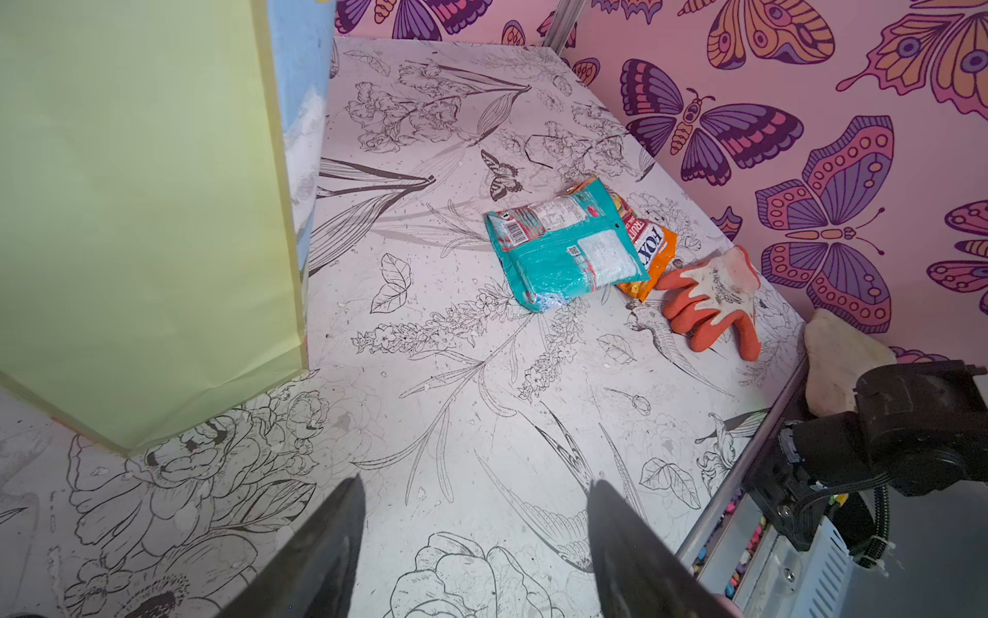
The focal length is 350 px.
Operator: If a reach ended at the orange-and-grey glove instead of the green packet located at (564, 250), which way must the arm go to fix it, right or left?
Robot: Left
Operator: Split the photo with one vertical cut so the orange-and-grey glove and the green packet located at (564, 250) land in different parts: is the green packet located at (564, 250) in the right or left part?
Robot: Left
